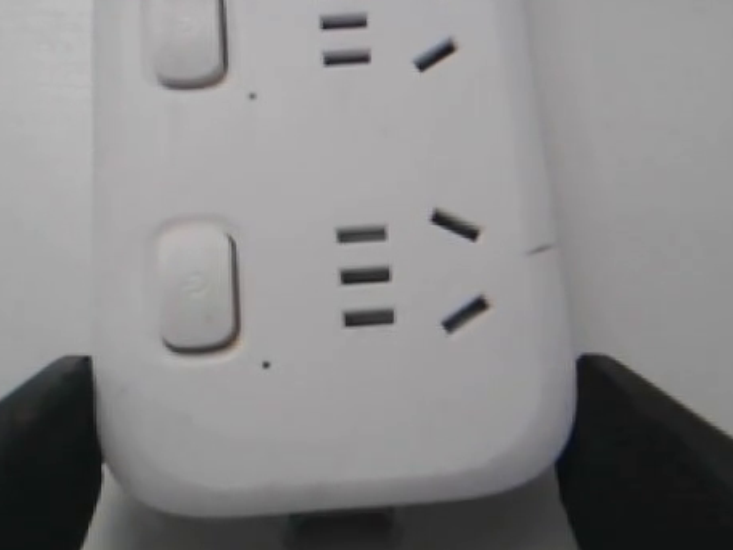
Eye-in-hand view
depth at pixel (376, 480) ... 10.9 centimetres
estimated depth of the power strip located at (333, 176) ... 11.8 centimetres
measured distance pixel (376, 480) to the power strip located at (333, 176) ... 4.4 centimetres
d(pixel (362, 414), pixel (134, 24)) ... 7.0 centimetres
